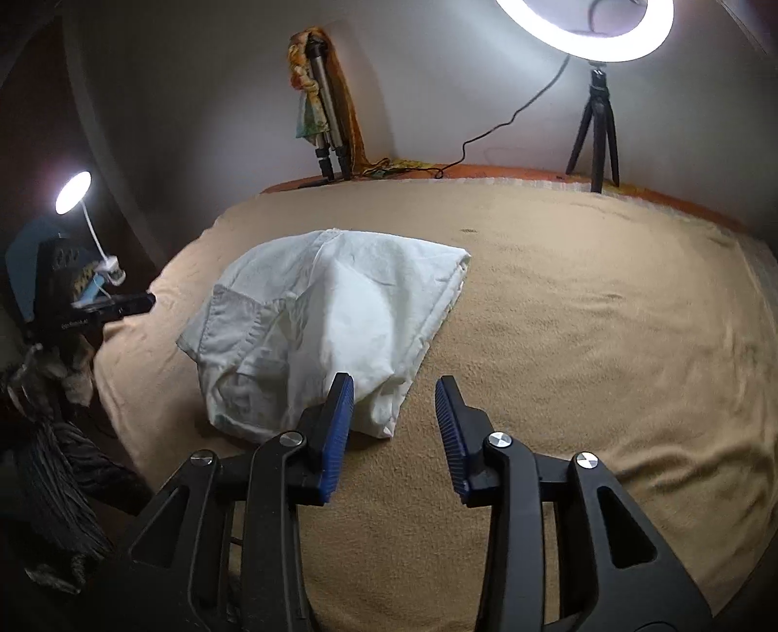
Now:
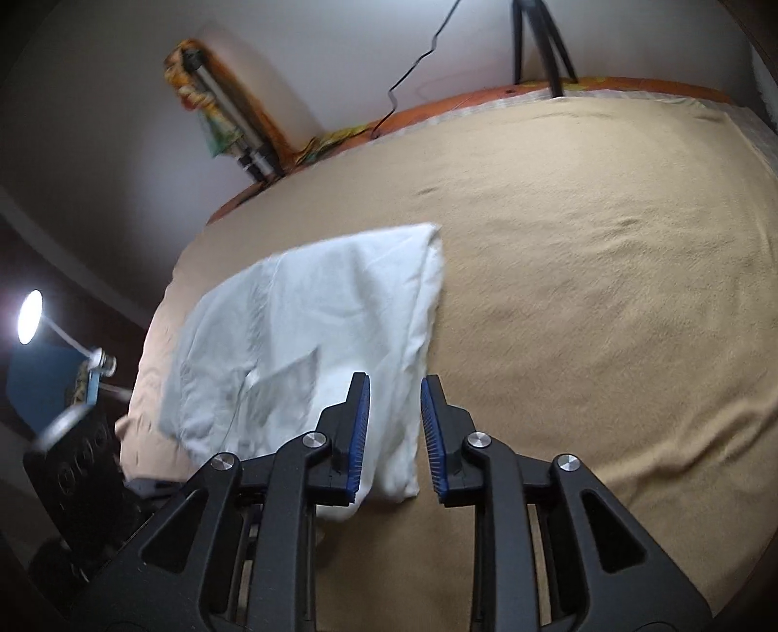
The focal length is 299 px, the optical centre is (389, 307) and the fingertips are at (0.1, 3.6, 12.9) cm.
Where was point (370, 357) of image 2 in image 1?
[395, 318]
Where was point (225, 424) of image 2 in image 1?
[252, 341]
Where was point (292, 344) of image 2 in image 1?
[333, 293]
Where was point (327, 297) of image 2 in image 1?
[373, 268]
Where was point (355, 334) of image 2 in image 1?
[386, 299]
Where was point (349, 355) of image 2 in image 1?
[378, 313]
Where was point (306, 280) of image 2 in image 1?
[360, 251]
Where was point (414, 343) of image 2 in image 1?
[430, 324]
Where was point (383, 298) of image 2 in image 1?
[418, 284]
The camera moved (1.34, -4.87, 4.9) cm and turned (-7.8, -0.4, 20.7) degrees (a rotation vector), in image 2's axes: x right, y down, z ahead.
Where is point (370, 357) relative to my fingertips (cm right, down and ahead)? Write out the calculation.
Match in image 1: (395, 318)
Lens distortion: small
Without the rotation = (395, 318) rotated by (7.8, 0.4, -20.7) degrees = (393, 275)
Shift in y = 275 − 357 = -82 px
Pixels from centre = 275 − 307 = -32 px
Depth = (focal length × move down − pixels from centre × move ahead) / shift = (299 × (-4.87) − (-32) × 4.9) / (-82) = (-1456.13 − (-156.8)) / (-82) = -1299.33 / (-82) = 15.8 cm
Right of the camera = (x − centre x) × depth / focal length = (370 − 389) × 15.8 / 299 = -1.0 cm
Down from the camera = (y − centre y) × depth / focal length = (357 − 307) × 15.8 / 299 = 2.6 cm
Offset = (right, down, depth) − fingertips = (-1.0, 2.6, 15.8) − (0.1, 3.6, 12.9) = (-1.1, -1.0, 2.9) cm
Between the fingers? no
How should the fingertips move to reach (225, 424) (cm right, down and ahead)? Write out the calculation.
Match in image 1: (252, 341)
Lens distortion: too large to triangulate
Estimated depth ≈ 20.3 cm
Right of the camera ≈ -13.4 cm
Down from the camera ≈ 9.6 cm
Offset = (right, down, depth) − fingertips = (-13.4, 9.6, 20.3) − (0.1, 3.6, 12.9) = (-13.5, 6.0, 7.4) cm
Between the fingers? no
